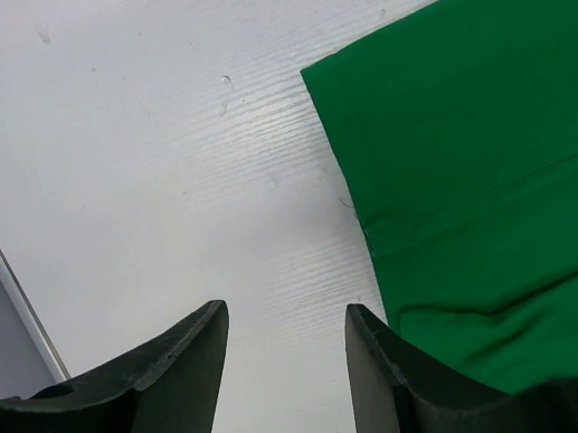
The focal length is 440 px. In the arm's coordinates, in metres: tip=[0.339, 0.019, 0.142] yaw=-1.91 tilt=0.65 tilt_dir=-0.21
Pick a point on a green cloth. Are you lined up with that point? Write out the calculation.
Green cloth: at (493, 125)
Where the gripper would land if lowered straight down: (314, 241)
Offset right in the picture ≈ 0.099 m
Offset up in the picture ≈ 0.068 m
Picture right, in the arm's axes = (cos(yaw), sin(yaw)) = (cos(-1.91), sin(-1.91)) = (-0.333, -0.943)
Picture up, in the arm's axes = (-sin(yaw), cos(yaw)) = (0.943, -0.333)
Move = offset right · picture right + offset up · picture up = 0.099 · (-0.333, -0.943) + 0.068 · (0.943, -0.333) = (0.031, -0.116) m
New position = tip + move = (0.339, 0.019) + (0.031, -0.116) = (0.370, -0.097) m
Distance to move = √(0.031² + (-0.116)²) = 0.120 m
Lined up (within 0.02 m)? 0.120 ≥ 0.02, so no
